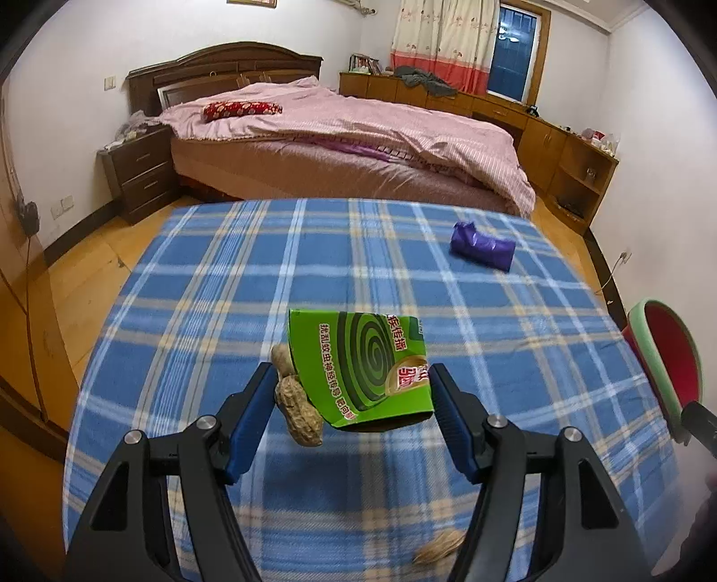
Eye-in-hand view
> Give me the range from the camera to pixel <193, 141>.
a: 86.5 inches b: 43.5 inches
b
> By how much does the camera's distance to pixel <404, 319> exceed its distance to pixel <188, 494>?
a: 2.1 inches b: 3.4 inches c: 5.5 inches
b
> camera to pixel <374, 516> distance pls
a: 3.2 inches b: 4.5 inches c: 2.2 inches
b
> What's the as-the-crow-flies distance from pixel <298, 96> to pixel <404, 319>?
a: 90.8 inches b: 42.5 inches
a
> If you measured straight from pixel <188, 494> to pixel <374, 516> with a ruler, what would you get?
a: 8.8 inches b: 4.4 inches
b
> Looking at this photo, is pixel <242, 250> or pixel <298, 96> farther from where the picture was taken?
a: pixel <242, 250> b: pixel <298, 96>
b
